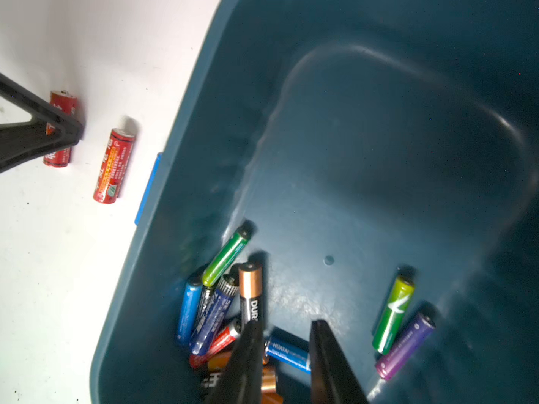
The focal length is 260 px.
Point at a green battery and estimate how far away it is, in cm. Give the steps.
Pixel: (393, 313)
Edges: (378, 351), (407, 279)
Size in the image = sqrt((407 - 378)^2 + (351 - 279)^2) = 78 px
Real size ≈ 4.5 cm
Distance from the camera = focal length * real size / size in the image = 260 * 4.5 / 78 = 15.0 cm
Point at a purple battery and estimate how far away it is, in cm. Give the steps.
Pixel: (405, 346)
Edges: (379, 376), (429, 317)
Size in the image = sqrt((429 - 379)^2 + (376 - 317)^2) = 77 px
Real size ≈ 4.6 cm
Distance from the camera = focal length * real size / size in the image = 260 * 4.6 / 77 = 15.5 cm
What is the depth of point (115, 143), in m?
0.165
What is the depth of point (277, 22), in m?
0.108
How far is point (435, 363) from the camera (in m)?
0.136
